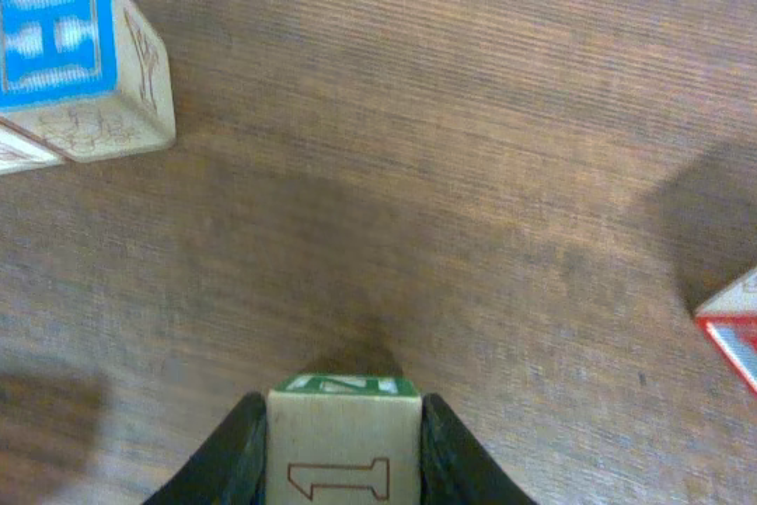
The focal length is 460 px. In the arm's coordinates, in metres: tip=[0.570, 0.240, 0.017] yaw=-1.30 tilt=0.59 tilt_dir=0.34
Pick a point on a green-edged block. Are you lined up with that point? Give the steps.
Green-edged block: at (342, 467)
Spot straight below the gripper: (339, 418)
Offset right in the picture ≈ 0.001 m
Offset up in the picture ≈ -0.007 m
Picture right, in the arm's axes = (cos(yaw), sin(yaw)) = (cos(-1.30), sin(-1.30)) = (0.267, -0.964)
Picture up, in the arm's axes = (-sin(yaw), cos(yaw)) = (0.964, 0.267)
Move = offset right × picture right + offset up × picture up = 0.001 × (0.267, -0.964) + (-0.007) × (0.964, 0.267) = (-0.006, -0.003) m
Goal = tip + move = (0.570, 0.240) + (-0.006, -0.003) = (0.564, 0.237) m
Length of the move = √((-0.006)² + (-0.003)²) = 0.007 m
Lined up (within 0.02 m)? 0.007 < 0.02, so yes
